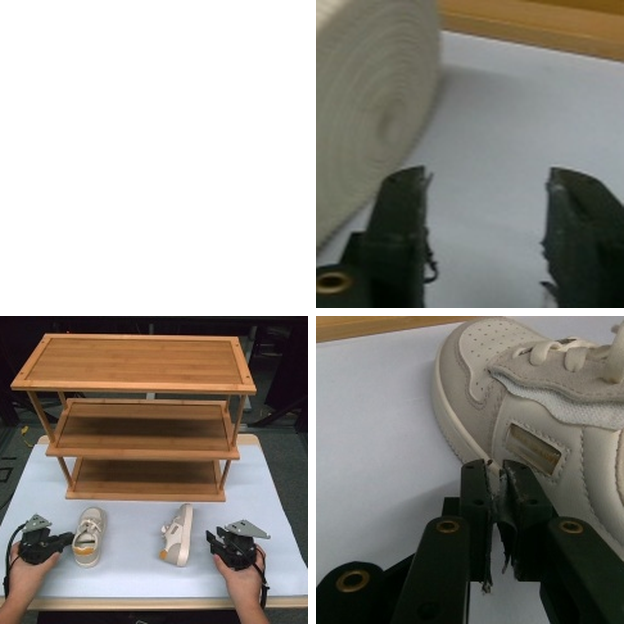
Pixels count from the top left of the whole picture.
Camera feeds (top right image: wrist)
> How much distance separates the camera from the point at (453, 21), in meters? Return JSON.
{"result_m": 0.23}
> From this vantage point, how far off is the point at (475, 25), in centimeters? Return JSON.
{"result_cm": 23}
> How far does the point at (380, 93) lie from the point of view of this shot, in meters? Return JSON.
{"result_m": 0.15}
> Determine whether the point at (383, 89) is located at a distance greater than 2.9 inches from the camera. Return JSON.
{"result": true}
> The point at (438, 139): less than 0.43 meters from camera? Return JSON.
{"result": true}
